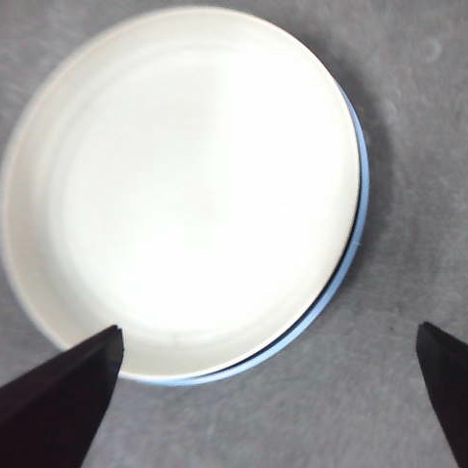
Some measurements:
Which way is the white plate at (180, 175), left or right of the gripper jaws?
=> Left
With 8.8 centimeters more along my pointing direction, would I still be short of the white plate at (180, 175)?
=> Yes
